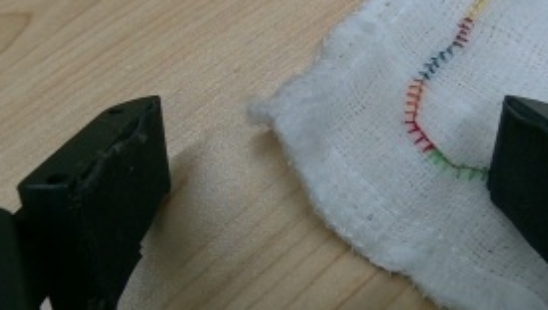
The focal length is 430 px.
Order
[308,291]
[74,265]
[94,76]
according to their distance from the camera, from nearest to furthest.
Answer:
[74,265] → [308,291] → [94,76]

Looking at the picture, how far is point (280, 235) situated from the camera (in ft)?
0.323

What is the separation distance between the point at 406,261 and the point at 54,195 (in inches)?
2.76

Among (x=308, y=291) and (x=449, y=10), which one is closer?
(x=308, y=291)

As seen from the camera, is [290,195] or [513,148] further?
[290,195]

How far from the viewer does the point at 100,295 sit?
0.069 meters

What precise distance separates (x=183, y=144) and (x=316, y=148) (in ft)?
0.107

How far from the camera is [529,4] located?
119 mm

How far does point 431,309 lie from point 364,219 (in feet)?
0.077

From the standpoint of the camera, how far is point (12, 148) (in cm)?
10.9

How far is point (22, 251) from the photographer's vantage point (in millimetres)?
61

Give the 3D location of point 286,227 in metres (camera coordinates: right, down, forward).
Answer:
(0.003, 0.016, 0.099)

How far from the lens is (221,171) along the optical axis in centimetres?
10.5

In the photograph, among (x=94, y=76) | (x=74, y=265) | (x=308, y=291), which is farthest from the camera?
(x=94, y=76)

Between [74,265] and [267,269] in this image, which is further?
[267,269]

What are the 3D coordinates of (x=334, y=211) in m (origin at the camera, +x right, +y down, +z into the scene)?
(0.014, 0.013, 0.099)

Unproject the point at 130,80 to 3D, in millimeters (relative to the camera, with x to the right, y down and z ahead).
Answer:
(-38, -20, 115)

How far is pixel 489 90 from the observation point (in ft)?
0.348

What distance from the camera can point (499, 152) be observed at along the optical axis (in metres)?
0.085

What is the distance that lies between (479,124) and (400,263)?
3.8cm

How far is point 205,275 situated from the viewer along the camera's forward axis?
9.6 centimetres
